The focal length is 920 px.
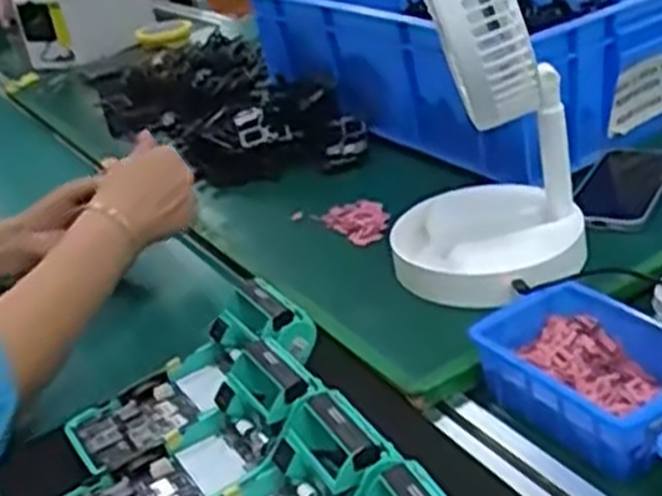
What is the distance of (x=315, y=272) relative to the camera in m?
0.813

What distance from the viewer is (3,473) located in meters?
0.645

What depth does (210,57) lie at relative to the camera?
1.211 meters

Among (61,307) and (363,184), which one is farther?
(363,184)

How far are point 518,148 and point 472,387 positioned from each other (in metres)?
0.268

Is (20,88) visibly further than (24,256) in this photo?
Yes

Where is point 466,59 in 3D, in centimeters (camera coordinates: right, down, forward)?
(8.9, -12.4, 59.5)

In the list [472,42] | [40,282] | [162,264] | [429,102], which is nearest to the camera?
[472,42]

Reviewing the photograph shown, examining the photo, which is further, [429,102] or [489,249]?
[429,102]

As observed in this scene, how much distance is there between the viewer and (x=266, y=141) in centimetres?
97.7

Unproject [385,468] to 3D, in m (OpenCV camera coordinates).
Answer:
(0.029, 0.116, 0.484)

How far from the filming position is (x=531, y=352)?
2.059ft

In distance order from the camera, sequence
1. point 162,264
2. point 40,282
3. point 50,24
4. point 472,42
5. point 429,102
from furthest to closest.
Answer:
point 50,24 > point 429,102 > point 162,264 > point 40,282 > point 472,42

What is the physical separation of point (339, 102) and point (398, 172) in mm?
113

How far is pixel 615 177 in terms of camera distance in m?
0.887

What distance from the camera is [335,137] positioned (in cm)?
96.2

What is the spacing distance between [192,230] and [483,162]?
27.5 cm

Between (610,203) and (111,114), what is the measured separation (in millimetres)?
632

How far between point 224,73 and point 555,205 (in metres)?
0.600

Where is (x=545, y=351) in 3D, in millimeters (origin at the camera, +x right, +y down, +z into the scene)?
(148, 71, 627)

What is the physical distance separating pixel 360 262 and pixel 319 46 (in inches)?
11.74

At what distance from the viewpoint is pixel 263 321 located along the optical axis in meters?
0.642

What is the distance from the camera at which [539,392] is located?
582mm
